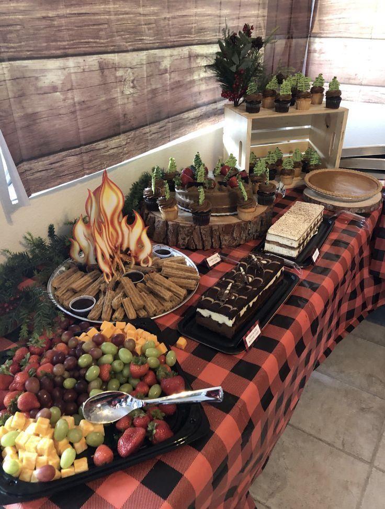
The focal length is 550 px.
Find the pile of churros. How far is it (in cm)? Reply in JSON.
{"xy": [127, 292], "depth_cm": 141.0}
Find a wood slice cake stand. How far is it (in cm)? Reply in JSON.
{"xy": [208, 232], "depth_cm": 168.1}
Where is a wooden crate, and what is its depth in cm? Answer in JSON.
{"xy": [284, 133], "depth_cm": 231.2}
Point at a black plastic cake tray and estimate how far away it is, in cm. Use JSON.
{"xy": [237, 338], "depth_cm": 131.5}
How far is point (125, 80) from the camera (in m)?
1.706
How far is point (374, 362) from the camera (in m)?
2.106
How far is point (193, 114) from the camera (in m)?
2.088
